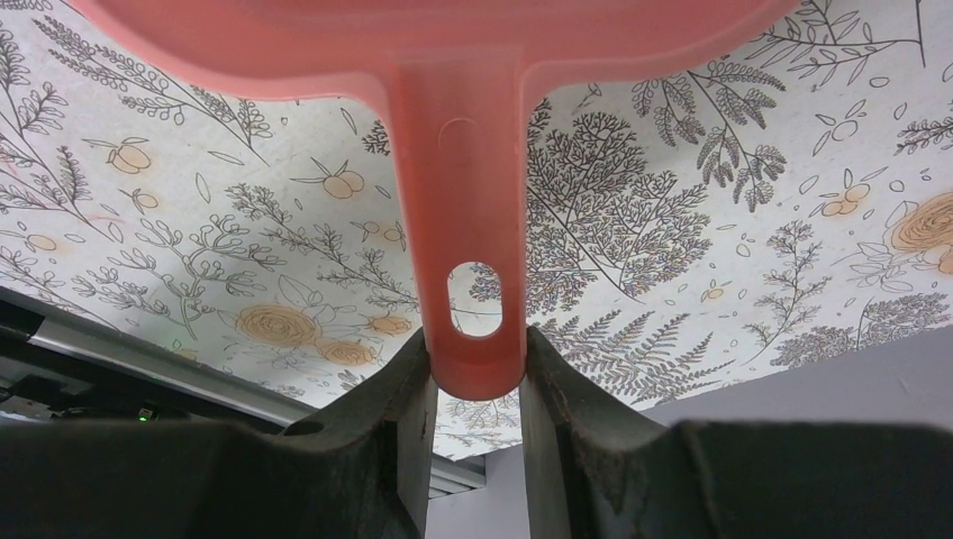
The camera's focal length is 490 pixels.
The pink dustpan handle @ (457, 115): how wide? 2.4 cm.
